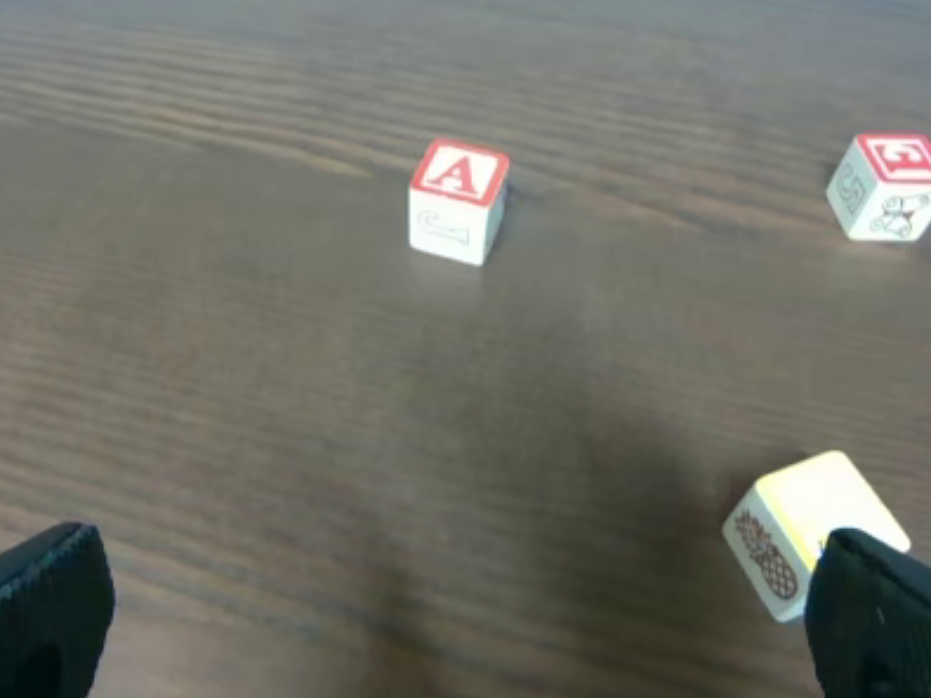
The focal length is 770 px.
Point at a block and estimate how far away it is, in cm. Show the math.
Location: (811, 498)
Edge pixels: (743, 570), (871, 491)
Span in pixels = √((871 - 743)² + (570 - 491)²) = 150 px
True span ≈ 4.1 cm
Depth = focal length · true span / span in pixels = 770 · 4.1 / 150 = 21.0 cm
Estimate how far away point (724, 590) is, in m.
0.215
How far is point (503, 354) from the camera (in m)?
0.263
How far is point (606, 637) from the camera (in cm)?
20.5
